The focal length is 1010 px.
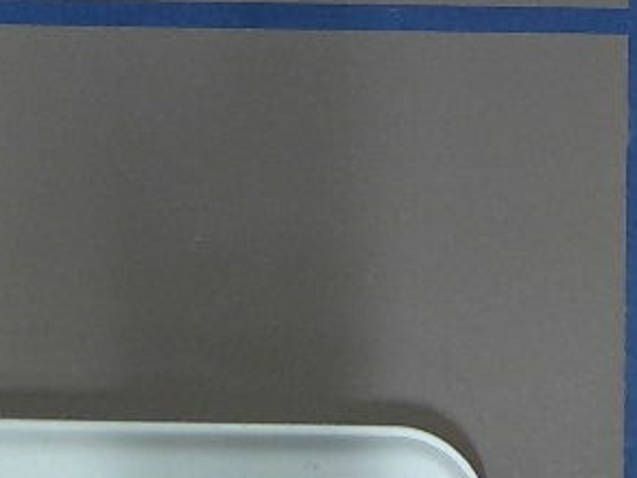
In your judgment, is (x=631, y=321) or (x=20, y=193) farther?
(x=20, y=193)

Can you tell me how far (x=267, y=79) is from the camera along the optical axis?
0.38 metres

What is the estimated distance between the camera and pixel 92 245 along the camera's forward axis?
395 mm

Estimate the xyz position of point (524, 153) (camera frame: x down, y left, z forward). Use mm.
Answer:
(-31, -77, 371)

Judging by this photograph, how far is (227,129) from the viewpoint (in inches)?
15.15

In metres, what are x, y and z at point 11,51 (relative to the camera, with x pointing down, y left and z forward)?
(-0.071, 0.115, 0.393)

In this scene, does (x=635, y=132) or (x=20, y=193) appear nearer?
(x=635, y=132)

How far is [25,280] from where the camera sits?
399 millimetres

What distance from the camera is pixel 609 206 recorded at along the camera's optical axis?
1.209ft

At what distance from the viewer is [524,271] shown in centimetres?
37.5

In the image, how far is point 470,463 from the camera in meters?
0.38

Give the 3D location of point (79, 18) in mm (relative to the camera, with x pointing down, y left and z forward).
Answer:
(-83, 89, 388)

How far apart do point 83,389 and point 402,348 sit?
0.392 feet

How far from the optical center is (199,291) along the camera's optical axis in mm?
391

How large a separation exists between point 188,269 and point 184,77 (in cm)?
7.2

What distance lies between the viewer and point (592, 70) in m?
0.36

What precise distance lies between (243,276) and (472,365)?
92mm

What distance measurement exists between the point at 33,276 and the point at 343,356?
120 millimetres

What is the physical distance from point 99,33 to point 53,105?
3.2 centimetres

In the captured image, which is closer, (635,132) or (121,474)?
(635,132)

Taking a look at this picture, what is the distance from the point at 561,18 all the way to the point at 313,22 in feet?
0.31
